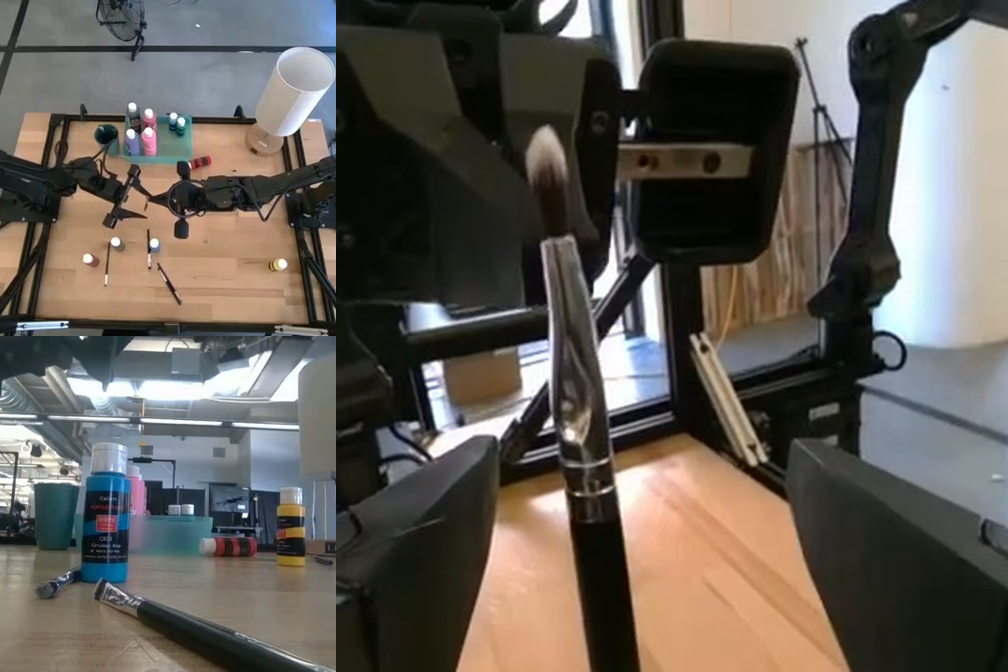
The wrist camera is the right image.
Distance between end-effector fingertips and the thin dark paintbrush seen at (592, 506)?
1: 9.7 centimeters 2: 2.1 centimeters 3: 4.5 centimeters
-> 2
